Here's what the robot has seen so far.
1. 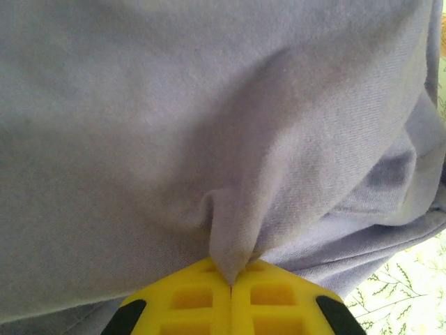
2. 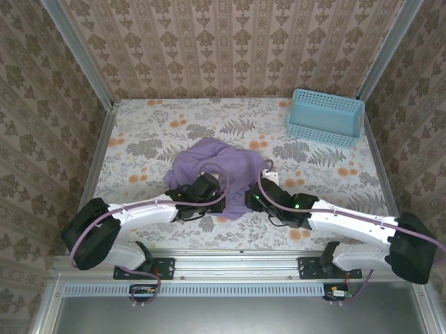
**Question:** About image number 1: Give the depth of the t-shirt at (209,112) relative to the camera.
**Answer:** Estimated at 12.7 centimetres.

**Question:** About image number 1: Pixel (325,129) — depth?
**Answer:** It's about 9.3 centimetres away.

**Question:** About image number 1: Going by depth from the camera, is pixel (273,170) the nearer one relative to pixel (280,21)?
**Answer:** Yep

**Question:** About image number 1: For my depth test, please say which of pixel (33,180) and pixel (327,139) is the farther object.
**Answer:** Pixel (33,180) sits farther back.

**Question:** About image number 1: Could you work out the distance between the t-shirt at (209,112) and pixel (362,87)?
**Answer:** My estimate is 6.5 centimetres.

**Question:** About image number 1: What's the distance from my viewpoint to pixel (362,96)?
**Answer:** Pixel (362,96) sits about 9.5 centimetres away.

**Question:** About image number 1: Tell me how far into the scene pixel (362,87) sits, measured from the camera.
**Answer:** Roughly 9.5 centimetres from the viewpoint.

